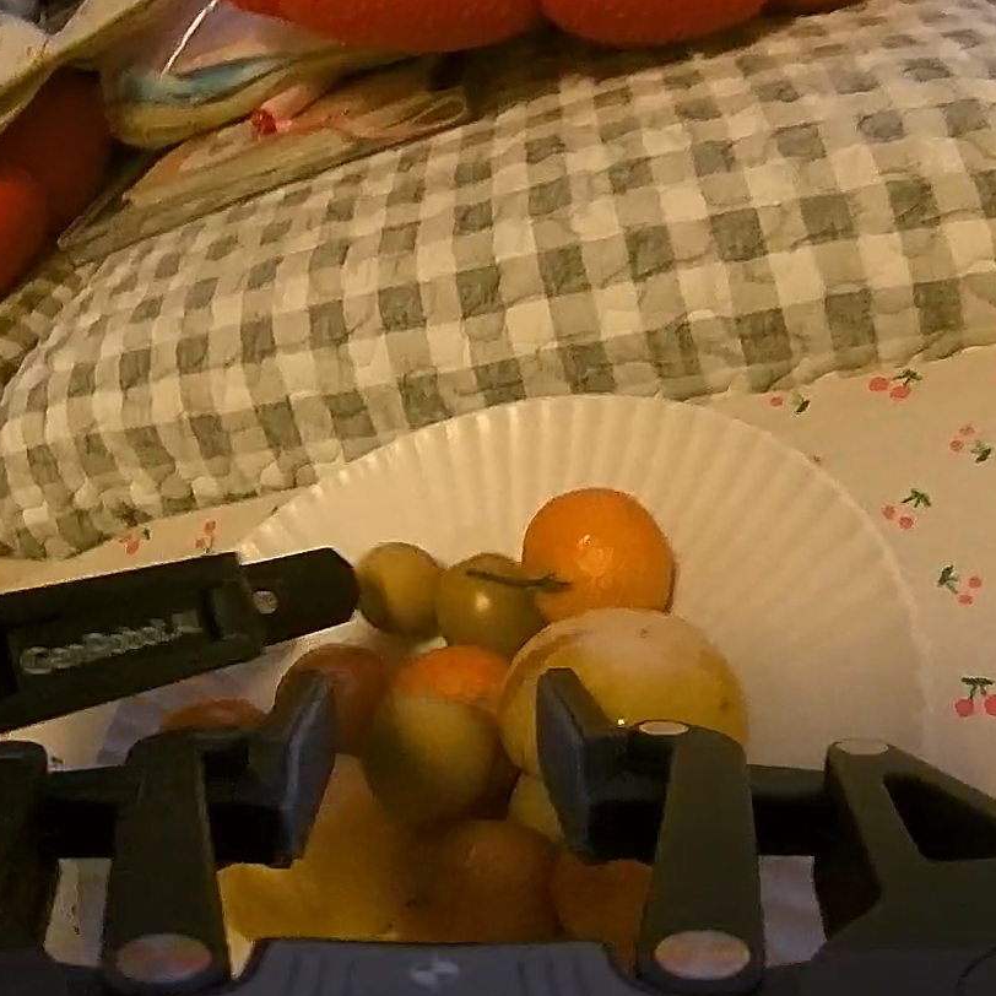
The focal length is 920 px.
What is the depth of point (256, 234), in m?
0.39
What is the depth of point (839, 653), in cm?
17.7
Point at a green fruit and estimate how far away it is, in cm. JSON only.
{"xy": [488, 606], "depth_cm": 22.3}
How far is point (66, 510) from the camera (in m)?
0.39
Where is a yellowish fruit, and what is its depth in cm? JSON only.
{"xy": [645, 666], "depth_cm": 17.1}
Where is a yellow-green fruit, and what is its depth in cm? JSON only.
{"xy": [434, 761], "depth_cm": 17.8}
